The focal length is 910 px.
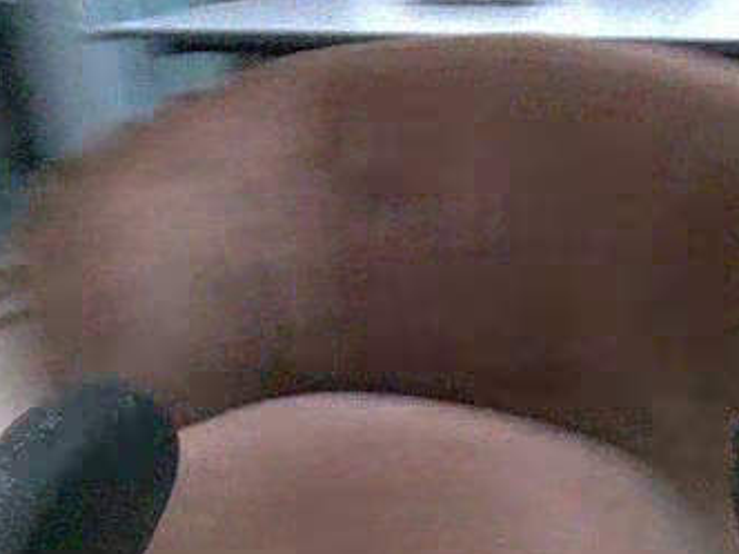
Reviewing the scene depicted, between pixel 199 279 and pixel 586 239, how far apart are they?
39.0 centimetres

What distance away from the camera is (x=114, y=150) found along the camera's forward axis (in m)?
0.960

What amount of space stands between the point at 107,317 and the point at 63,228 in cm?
9.8

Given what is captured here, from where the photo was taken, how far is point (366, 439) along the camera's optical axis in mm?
871

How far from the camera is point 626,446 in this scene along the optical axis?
0.849 metres

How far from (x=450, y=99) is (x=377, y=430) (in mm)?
346

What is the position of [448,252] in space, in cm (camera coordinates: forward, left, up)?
(93.0, -7.9, 2.3)

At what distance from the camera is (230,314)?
3.163ft

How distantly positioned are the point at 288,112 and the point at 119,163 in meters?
0.185

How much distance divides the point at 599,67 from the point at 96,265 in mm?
529

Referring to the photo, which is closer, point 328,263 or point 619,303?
point 619,303

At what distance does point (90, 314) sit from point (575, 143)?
49.9 centimetres

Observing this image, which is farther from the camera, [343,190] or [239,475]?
[343,190]

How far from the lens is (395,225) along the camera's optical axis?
950 millimetres

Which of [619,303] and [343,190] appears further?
[343,190]

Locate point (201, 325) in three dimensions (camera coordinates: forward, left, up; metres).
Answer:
(0.951, 0.176, -0.053)

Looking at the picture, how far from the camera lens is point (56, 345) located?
2.929 feet

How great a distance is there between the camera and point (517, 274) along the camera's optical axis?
0.901 meters

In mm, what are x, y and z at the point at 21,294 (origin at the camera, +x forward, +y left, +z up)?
(901, 344, -19)

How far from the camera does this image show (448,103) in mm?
952

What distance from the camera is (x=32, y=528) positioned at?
2.62 inches
